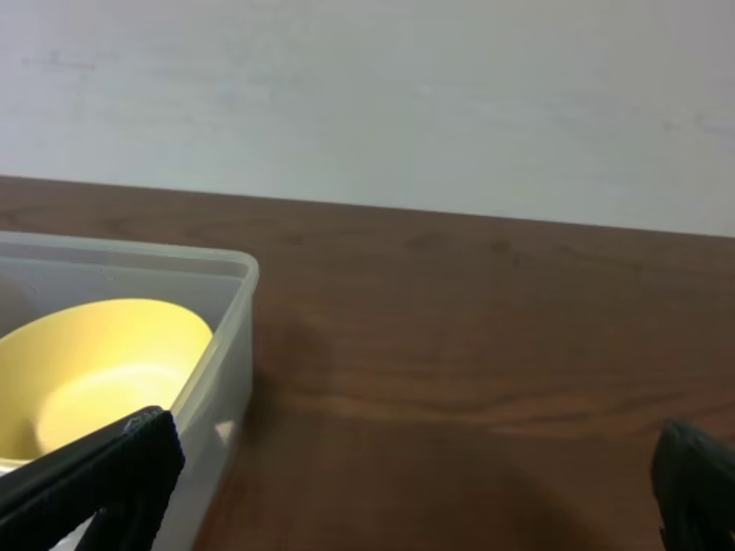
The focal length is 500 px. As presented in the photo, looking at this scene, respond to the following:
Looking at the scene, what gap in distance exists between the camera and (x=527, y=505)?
0.269 m

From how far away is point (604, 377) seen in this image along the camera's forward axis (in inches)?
14.17

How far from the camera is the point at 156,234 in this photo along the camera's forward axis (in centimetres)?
53.3

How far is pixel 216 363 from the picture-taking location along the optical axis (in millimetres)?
228

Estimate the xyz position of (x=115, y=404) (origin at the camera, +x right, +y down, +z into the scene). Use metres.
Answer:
(-0.143, 0.074, 0.296)

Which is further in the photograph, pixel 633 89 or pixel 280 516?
pixel 633 89

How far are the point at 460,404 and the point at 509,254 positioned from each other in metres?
0.235

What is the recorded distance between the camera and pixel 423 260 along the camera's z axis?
0.506 m

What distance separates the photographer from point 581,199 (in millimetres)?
584

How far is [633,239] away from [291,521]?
19.69 inches

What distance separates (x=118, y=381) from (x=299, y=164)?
14.07 inches

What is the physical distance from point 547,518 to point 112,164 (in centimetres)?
60.2

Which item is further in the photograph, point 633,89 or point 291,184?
point 291,184

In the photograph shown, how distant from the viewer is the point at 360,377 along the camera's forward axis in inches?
14.02

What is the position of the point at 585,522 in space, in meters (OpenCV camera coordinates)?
(0.119, 0.135, 0.261)

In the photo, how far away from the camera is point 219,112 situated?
0.575 meters
